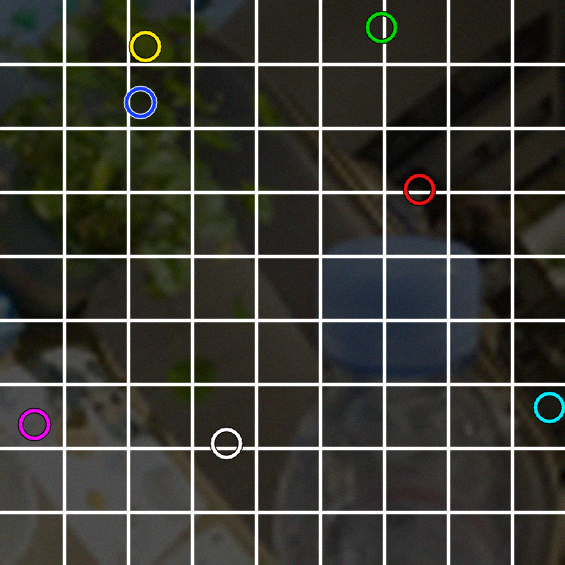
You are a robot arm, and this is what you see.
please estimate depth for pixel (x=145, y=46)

0.361 metres

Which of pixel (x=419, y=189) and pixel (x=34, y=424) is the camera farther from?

pixel (x=419, y=189)

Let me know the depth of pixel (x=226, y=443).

0.953 metres

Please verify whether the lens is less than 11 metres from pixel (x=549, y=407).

yep

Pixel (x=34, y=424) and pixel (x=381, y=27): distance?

2.367 metres

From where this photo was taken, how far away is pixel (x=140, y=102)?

0.444 metres

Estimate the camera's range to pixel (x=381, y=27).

2.299 metres

